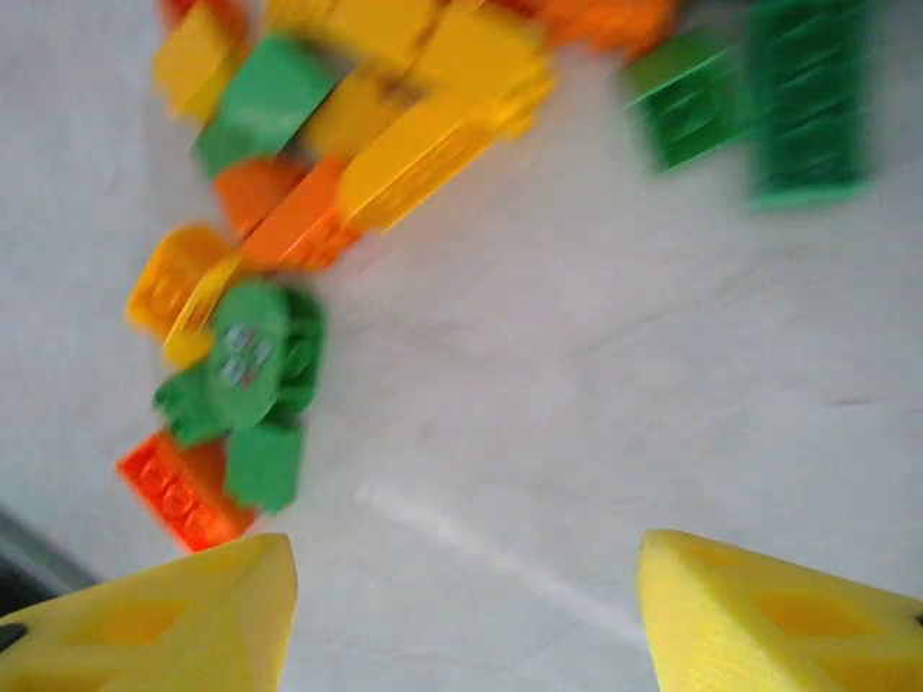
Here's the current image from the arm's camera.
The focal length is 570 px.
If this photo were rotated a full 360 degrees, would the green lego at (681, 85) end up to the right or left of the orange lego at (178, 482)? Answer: right
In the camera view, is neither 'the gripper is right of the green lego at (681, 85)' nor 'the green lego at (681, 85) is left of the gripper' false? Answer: no
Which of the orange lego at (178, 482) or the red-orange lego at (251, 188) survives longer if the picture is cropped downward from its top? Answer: the orange lego
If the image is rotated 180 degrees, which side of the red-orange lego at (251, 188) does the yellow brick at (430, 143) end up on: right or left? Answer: left
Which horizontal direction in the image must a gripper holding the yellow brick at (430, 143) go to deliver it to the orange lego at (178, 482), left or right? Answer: left
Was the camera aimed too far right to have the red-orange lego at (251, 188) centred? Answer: yes
